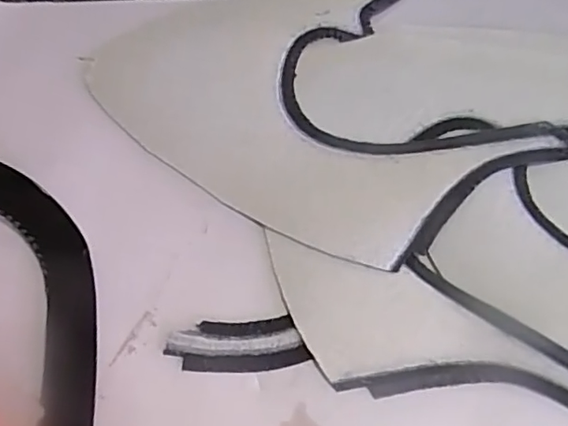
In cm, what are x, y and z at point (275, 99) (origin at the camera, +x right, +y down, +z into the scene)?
(-0.4, -5.1, 25.4)

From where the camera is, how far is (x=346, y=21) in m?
0.281

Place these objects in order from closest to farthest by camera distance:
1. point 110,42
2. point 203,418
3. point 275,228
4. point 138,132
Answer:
1. point 203,418
2. point 275,228
3. point 138,132
4. point 110,42

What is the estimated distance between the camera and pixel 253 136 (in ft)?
0.804

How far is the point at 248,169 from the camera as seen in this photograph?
23.8 cm

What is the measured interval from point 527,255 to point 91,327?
0.546ft

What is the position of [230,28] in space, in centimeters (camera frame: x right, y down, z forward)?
(-2.7, -9.3, 28.3)

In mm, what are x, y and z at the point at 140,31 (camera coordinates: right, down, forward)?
(-73, -93, 286)

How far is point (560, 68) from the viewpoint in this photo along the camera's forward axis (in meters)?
0.265

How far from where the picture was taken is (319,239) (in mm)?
219

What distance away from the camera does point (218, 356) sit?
200 millimetres

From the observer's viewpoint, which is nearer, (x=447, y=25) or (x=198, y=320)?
(x=198, y=320)

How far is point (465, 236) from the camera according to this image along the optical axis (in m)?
0.221

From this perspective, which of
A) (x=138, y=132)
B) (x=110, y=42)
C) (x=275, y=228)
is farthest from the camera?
(x=110, y=42)

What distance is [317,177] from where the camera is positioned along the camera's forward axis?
233mm

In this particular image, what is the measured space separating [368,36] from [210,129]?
9.5 cm

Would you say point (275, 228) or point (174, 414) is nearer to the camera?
point (174, 414)

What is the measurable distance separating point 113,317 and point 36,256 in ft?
0.135

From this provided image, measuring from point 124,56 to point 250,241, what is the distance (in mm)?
121

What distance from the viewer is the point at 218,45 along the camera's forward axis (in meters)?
0.278

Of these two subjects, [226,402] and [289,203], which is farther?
[289,203]

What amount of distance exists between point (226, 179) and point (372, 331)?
86 millimetres

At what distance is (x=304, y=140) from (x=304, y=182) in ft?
0.070
